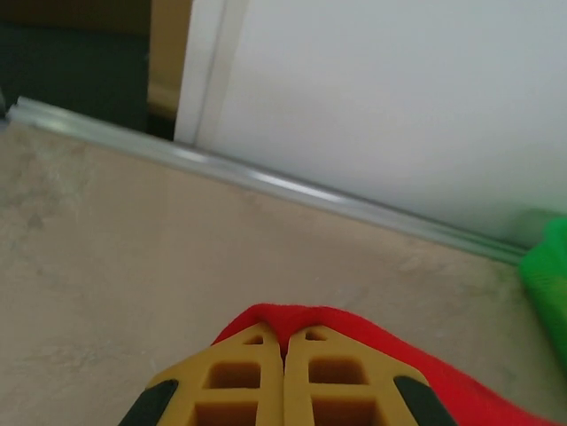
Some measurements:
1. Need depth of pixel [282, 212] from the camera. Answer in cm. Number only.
51.3
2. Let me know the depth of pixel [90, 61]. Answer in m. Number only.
1.533
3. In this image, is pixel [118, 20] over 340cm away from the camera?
nope
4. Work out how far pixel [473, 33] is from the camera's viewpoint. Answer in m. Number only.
0.404
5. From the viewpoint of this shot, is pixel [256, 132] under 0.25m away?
nope
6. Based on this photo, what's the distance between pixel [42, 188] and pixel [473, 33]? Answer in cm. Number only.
54.5
